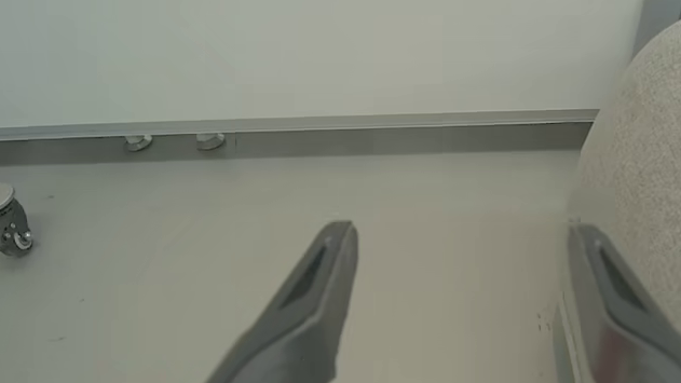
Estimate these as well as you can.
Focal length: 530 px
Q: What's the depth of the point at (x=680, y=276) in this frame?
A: Approx. 190 mm
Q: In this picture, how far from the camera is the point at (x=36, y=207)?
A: Approx. 723 mm
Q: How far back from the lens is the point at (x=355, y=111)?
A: Approx. 632 mm
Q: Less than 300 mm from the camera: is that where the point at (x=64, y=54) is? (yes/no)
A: No
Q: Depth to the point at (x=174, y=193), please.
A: Approx. 702 mm
